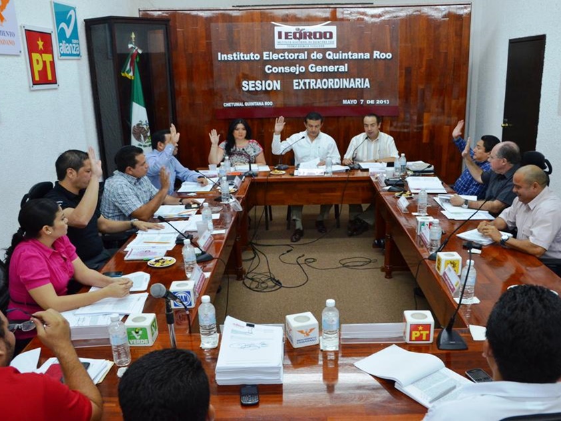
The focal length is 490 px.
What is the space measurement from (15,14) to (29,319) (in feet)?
8.61

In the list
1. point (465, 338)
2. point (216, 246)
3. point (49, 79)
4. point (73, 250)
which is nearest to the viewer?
point (465, 338)

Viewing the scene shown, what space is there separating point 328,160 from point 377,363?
3107 millimetres

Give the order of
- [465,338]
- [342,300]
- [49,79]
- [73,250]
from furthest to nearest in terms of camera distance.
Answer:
[49,79], [342,300], [73,250], [465,338]

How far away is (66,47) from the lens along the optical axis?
177 inches

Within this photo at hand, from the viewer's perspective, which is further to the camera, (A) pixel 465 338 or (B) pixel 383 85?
(B) pixel 383 85

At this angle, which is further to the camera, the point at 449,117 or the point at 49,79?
the point at 449,117

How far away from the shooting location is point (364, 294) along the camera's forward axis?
3505 mm

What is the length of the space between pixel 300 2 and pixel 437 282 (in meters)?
4.83

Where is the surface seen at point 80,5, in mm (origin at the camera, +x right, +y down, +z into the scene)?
(-1896, -1944, 4786)

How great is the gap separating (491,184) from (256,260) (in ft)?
6.45

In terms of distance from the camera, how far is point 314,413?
52.3 inches

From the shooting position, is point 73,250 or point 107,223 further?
point 107,223

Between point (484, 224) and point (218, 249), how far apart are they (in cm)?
147

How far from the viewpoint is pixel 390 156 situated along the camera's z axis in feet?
16.1

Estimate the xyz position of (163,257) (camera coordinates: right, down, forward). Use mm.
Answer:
(-579, 233, 2477)

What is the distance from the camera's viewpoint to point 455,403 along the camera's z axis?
1017 millimetres

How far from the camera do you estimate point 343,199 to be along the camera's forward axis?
4.39m

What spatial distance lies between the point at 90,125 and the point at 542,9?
176 inches

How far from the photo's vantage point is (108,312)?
1899 millimetres

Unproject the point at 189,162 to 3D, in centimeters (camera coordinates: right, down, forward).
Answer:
(-109, -57, 598)

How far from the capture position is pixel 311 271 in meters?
3.93

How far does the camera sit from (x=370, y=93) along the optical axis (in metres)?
5.71
